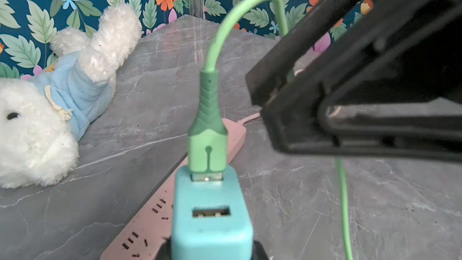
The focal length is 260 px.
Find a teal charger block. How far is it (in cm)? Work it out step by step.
Location: (211, 243)
Edge pixels: (171, 245), (252, 244)
Apparent span = √((252 − 171)² + (245 − 244)²) = 81 px
True span ≈ 2.3 cm
Depth = focal length × true span ÷ apparent span = 260 × 2.3 ÷ 81 = 7.4 cm
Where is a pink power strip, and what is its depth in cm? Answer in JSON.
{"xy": [127, 257], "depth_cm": 24.6}
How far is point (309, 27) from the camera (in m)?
0.095
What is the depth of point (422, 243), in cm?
28.2
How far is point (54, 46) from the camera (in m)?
0.465
